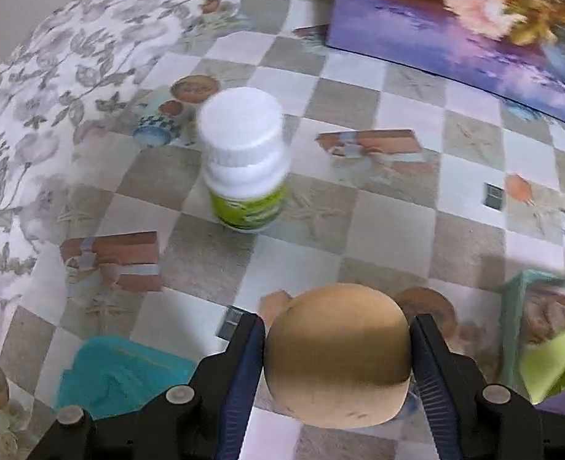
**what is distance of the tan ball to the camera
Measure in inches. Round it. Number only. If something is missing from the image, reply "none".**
4

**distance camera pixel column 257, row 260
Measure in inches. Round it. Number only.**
11

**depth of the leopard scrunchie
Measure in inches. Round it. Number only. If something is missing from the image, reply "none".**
none

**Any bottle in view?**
Yep.

